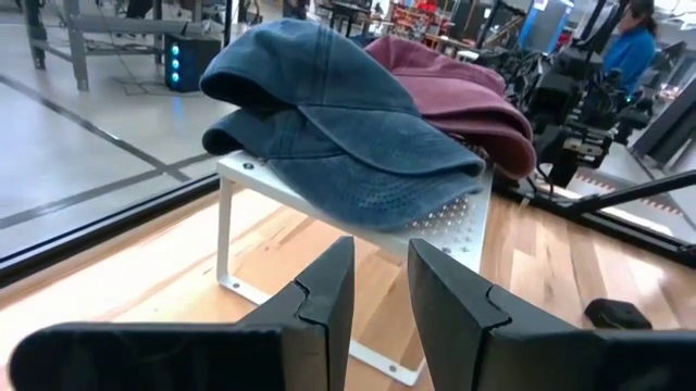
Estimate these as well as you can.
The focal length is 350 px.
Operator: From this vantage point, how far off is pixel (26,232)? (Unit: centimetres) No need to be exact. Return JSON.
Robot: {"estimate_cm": 140}
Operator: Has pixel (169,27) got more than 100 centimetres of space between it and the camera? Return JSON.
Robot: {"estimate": true}
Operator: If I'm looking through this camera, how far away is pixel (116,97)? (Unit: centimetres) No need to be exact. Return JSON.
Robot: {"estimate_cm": 275}
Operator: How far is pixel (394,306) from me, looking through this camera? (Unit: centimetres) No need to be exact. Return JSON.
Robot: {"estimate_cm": 38}
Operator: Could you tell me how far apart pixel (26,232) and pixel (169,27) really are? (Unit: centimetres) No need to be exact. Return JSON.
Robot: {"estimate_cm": 224}
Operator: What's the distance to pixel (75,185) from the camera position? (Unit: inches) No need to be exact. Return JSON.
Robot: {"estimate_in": 68}
